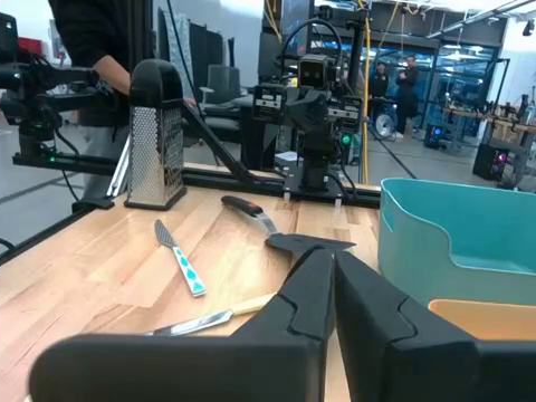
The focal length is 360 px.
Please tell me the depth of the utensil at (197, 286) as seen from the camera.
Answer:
Close to 41.0cm.
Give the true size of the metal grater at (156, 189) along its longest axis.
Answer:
About 24.4cm, I think.
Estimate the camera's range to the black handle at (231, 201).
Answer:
Close to 65.6cm.
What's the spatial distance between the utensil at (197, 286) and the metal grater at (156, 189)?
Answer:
I'd say 27.1cm.
